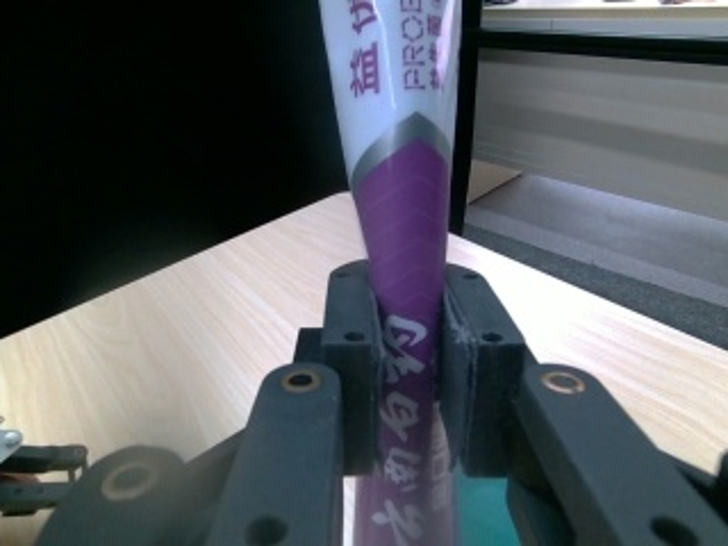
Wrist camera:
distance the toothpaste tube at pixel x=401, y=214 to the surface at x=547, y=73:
1.600 m
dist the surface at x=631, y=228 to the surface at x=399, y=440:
1.924 m
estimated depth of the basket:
not found
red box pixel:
can't see any red box
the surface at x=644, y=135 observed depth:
1.346 m
